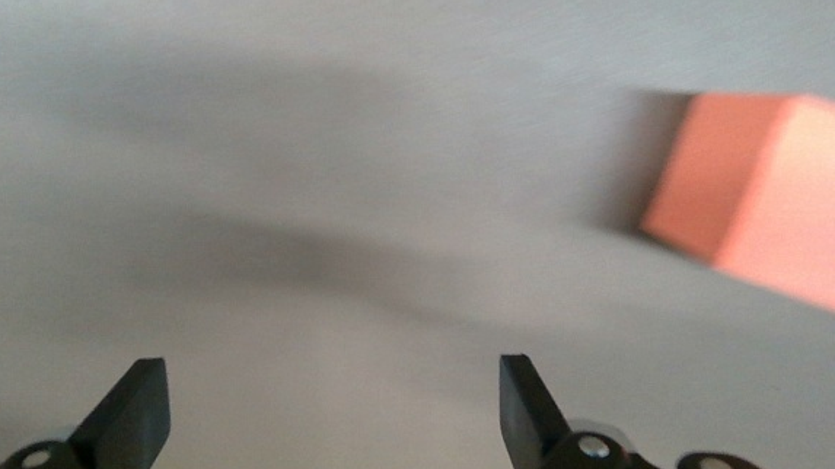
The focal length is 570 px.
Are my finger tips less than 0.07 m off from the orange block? no
